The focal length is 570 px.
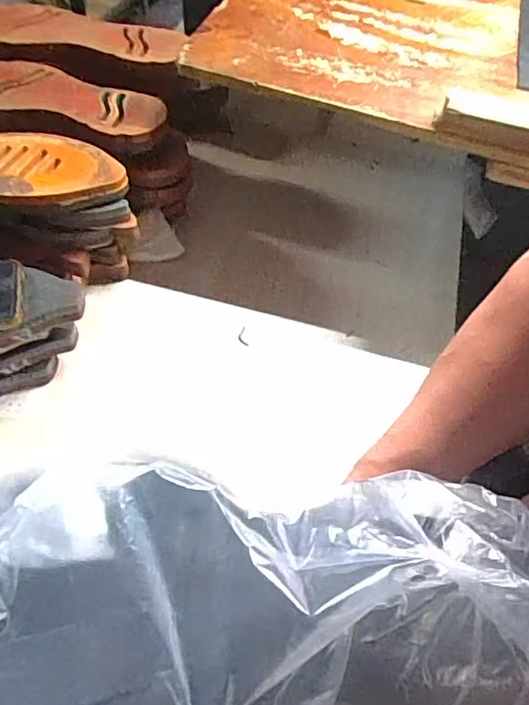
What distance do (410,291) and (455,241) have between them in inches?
4.17

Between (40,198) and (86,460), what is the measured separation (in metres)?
0.250

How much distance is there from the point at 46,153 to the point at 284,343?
30.7 cm

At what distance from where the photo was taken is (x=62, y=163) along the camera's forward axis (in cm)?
56.4

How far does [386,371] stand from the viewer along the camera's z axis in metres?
0.605

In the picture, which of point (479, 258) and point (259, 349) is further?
point (479, 258)

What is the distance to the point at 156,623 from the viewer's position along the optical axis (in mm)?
207

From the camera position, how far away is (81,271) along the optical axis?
0.596 metres

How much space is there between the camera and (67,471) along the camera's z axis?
0.529 meters

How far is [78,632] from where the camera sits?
7.84 inches

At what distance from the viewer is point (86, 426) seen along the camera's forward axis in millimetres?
563

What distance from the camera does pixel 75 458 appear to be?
0.540 metres

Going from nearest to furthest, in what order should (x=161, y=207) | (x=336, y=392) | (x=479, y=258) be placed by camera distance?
(x=336, y=392), (x=161, y=207), (x=479, y=258)

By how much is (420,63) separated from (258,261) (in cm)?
27.9

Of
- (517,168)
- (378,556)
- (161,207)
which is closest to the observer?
(378,556)

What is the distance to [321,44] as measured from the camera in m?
0.608

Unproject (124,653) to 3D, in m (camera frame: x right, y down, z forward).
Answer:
(-0.049, 0.105, 0.204)

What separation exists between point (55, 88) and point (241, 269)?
29.3cm

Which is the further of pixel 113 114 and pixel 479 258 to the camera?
pixel 479 258

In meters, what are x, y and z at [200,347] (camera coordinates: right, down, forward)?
(-0.068, -0.006, 0.612)

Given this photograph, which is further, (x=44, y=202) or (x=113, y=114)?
(x=113, y=114)

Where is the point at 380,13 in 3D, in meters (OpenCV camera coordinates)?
(0.138, -0.402, 0.658)

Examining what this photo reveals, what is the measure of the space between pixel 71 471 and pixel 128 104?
0.401 m
